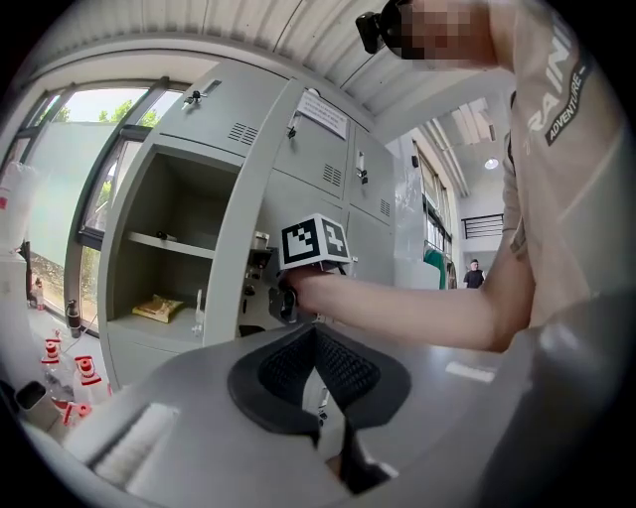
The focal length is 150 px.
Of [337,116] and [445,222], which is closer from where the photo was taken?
[337,116]

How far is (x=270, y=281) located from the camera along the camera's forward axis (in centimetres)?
20.1

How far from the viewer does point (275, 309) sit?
21.7cm

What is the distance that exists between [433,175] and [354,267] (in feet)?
18.19

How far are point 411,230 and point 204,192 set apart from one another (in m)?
1.07

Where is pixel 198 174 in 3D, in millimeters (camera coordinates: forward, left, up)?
(336, 336, 225)

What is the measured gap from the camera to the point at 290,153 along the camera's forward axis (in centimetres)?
38.2

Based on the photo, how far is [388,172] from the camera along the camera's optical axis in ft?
2.11

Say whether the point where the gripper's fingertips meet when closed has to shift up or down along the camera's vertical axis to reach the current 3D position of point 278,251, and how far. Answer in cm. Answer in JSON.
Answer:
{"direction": "up", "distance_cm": 5.5}

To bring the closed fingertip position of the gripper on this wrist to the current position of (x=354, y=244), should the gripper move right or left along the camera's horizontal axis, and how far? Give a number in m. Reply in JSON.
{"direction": "right", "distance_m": 0.121}

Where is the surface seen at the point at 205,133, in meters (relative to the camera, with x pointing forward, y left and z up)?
(0.261, 0.273, 0.296)

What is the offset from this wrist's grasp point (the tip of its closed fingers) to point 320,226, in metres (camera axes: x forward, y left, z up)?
(0.075, 0.002, 0.086)

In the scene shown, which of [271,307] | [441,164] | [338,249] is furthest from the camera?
[441,164]

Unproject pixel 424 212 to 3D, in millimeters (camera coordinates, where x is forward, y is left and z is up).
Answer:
(2651, -2264, 825)

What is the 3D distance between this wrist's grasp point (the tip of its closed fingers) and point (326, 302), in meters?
0.07

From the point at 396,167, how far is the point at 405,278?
0.67 meters

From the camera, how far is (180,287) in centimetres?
48.0

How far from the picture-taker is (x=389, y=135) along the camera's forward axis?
125.9 cm

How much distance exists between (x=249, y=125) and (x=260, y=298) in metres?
0.46

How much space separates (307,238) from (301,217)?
22.0cm

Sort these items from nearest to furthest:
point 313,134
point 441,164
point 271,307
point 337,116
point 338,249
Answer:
point 338,249, point 271,307, point 313,134, point 337,116, point 441,164

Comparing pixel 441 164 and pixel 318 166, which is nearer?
pixel 318 166

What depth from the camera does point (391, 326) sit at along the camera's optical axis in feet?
0.50

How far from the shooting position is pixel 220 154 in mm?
284

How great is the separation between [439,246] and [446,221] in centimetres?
142.8

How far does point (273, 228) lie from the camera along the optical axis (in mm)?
351

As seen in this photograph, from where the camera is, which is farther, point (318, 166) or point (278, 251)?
point (318, 166)
